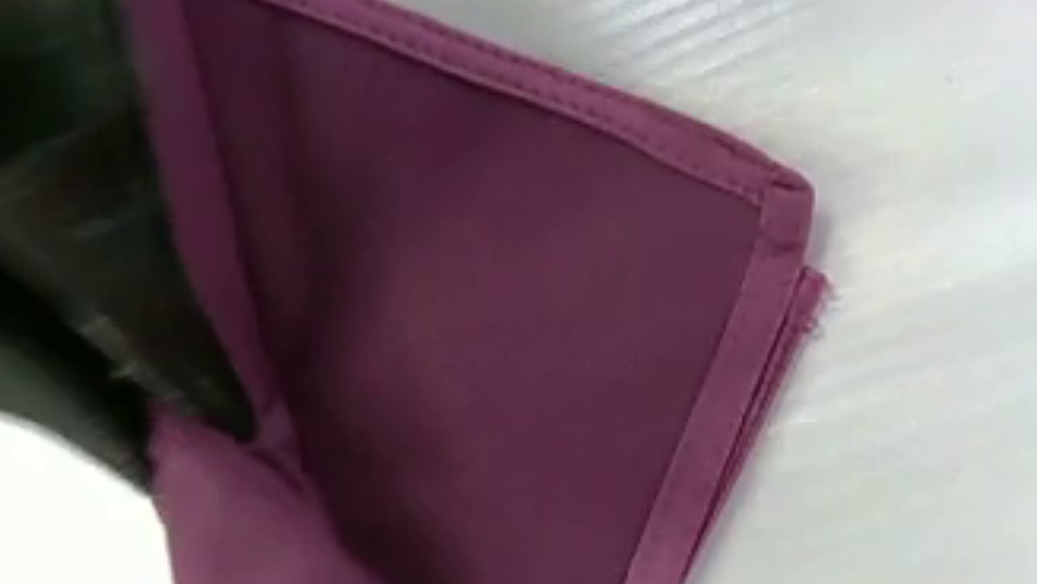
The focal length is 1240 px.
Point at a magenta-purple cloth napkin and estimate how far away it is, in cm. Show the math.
Pixel: (467, 318)
Edge pixels: (168, 550), (716, 517)
Size in the image = √((716 - 168)² + (550 - 517)²) = 549 px
True size ≈ 9.0 cm
Depth = focal length · true size / size in the image = 1240 · 9.0 / 549 = 20.3 cm
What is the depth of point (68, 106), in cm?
10.6
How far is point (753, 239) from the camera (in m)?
0.203
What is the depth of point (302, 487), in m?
0.212
